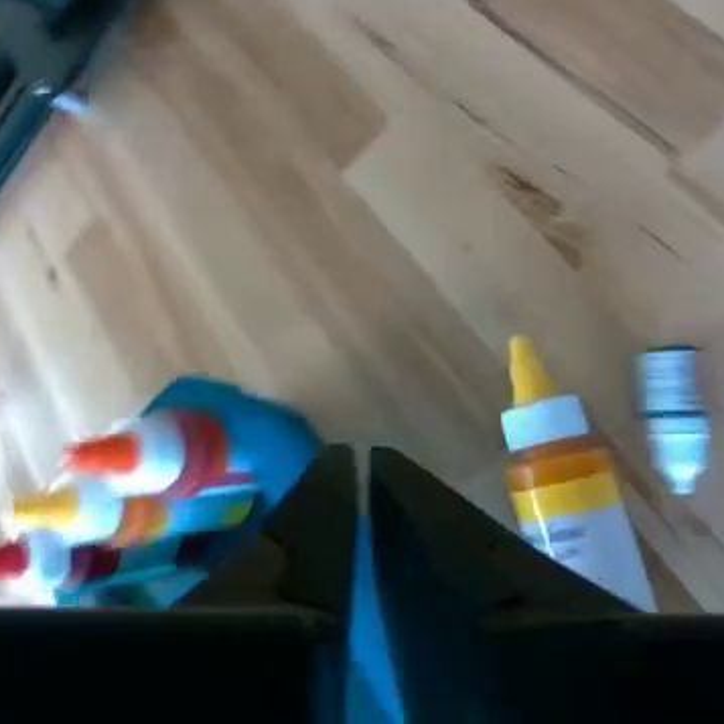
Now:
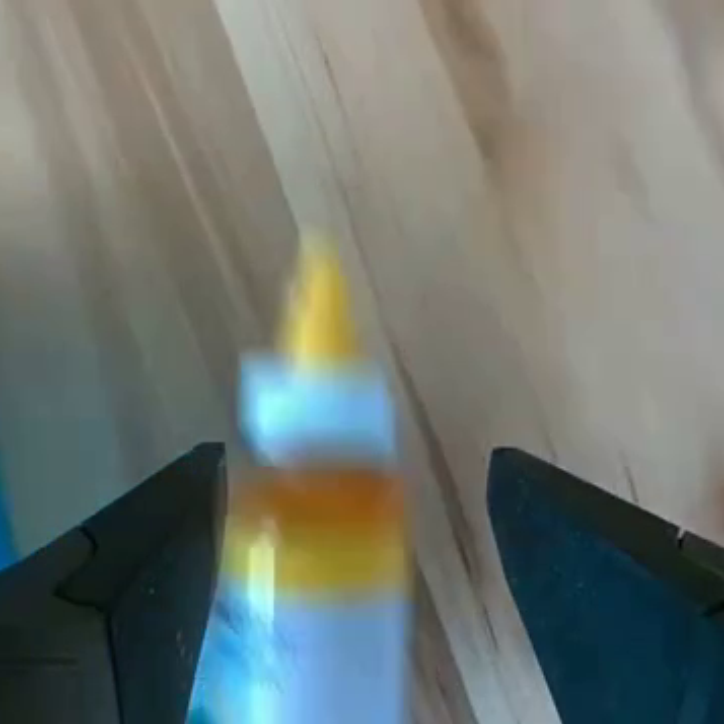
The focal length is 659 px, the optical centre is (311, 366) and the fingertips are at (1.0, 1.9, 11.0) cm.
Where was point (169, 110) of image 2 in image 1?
[390, 299]
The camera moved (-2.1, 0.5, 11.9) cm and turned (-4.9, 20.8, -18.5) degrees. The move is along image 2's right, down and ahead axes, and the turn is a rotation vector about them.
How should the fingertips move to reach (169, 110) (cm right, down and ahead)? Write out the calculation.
In image 1: (390, 299)
Lens distortion: small
With the camera's turn undone = (390, 299) rotated by (4.9, -20.8, 18.5) degrees = (178, 230)
Disparity in y = 230 - 110 = 120 px
Pixels from centre = 230 - 366 = -136 px
Depth = (focal length · move down - pixels from centre · move ahead) / disparity = (659 · 0.5 - (-136) · 11.9) / 120 = (329.5 - (-1618.4)) / 120 = 1947.9 / 120 = 16.2 cm
Right of the camera = (x - centre x) · depth / focal length = (169 - 311) · 16.2 / 659 = -3.5 cm
Down from the camera = (y - centre y) · depth / focal length = (110 - 366) · 16.2 / 659 = -6.3 cm
From the fingertips = (right, down, depth) - fingertips = (-3.5, -6.3, 16.2) - (1.0, 1.9, 11.0) = (-4.5, -8.2, 5.2) cm
Would closing now pinch that exact spot? no
